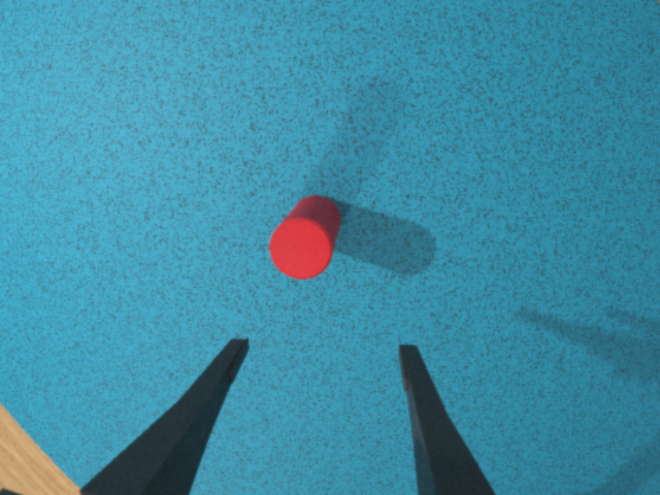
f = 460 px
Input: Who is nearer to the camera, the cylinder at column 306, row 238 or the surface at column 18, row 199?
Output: That would be the cylinder at column 306, row 238.
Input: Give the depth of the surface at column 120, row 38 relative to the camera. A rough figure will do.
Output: It's about 26 centimeters away.
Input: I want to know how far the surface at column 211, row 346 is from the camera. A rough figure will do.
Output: About 32 centimeters.
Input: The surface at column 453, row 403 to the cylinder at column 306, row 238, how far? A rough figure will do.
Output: The distance is about 18 centimeters.
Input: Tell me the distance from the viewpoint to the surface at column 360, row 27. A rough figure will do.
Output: Around 25 centimeters.
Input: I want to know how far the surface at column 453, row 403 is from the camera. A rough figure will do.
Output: I'd estimate 32 centimeters.
